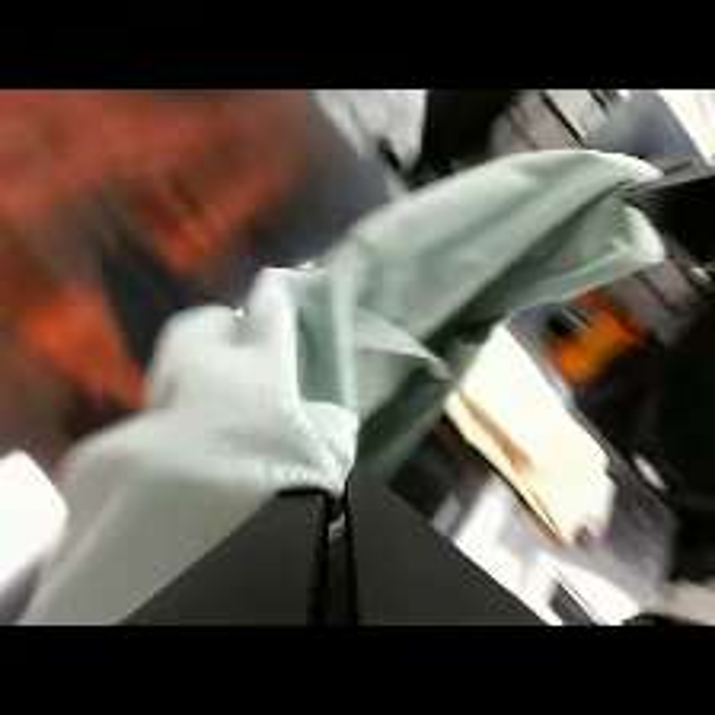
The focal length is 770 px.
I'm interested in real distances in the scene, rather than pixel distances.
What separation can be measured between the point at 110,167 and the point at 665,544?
0.938 metres

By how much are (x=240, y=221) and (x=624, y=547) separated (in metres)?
0.691

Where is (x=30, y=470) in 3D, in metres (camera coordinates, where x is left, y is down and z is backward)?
(0.227, 0.076, -0.574)

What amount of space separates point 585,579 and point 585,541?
62 mm

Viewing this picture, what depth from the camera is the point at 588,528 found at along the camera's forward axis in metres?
1.022

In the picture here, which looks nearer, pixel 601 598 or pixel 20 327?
pixel 20 327

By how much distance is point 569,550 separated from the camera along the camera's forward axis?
992 mm

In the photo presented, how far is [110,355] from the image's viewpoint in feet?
2.210

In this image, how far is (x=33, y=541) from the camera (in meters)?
0.549

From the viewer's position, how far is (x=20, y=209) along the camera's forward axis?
2.278 ft

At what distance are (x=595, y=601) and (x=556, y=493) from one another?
14.1 cm

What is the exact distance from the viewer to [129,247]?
75.2cm

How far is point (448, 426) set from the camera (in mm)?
960

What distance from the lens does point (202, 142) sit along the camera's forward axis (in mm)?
902

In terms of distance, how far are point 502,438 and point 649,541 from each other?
0.331m

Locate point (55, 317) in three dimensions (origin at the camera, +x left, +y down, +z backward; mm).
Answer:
(238, -45, -658)

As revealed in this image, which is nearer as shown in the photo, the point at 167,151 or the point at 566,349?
the point at 167,151

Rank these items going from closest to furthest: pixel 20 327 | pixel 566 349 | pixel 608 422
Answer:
pixel 20 327 < pixel 608 422 < pixel 566 349

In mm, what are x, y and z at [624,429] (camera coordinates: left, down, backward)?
(-683, 141, -1800)

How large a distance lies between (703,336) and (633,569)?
2.412 feet

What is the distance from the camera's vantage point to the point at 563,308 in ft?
9.803

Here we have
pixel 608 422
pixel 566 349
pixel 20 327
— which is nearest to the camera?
pixel 20 327

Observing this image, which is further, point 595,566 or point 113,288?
point 595,566
